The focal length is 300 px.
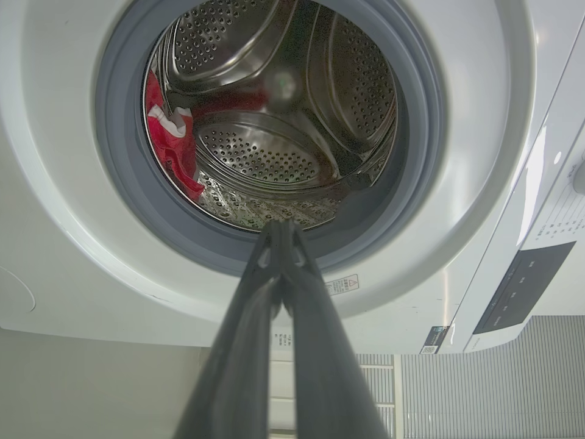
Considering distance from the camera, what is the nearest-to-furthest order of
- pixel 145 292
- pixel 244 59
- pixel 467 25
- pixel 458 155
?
pixel 467 25 → pixel 458 155 → pixel 145 292 → pixel 244 59

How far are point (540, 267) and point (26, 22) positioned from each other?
611mm

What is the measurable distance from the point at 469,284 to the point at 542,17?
0.942 ft

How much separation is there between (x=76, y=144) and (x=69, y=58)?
8.6cm

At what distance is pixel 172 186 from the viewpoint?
0.421 m

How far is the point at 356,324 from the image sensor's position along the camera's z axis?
0.423 meters

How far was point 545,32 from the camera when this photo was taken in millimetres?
231

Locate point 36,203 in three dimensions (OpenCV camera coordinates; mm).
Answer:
(-291, -17, 329)

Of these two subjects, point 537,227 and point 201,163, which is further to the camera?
point 201,163

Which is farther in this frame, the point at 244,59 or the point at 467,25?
the point at 244,59

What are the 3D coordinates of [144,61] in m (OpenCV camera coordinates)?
(-0.152, -0.162, 0.299)

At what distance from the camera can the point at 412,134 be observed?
29.2 centimetres

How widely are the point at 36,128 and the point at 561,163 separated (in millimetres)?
536

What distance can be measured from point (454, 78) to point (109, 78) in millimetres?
318

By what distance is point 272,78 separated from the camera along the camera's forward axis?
0.623 m

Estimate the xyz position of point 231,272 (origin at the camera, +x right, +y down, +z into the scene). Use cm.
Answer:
(-8.1, 7.1, 40.0)

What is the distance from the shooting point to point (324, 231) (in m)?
0.427

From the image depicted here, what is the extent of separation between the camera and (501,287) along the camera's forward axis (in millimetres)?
387

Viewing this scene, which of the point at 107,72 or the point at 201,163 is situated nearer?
the point at 107,72

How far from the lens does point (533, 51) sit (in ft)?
0.780

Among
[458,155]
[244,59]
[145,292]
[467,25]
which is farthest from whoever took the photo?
[244,59]

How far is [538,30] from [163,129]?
1.398 feet

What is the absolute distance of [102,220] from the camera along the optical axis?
36.4cm
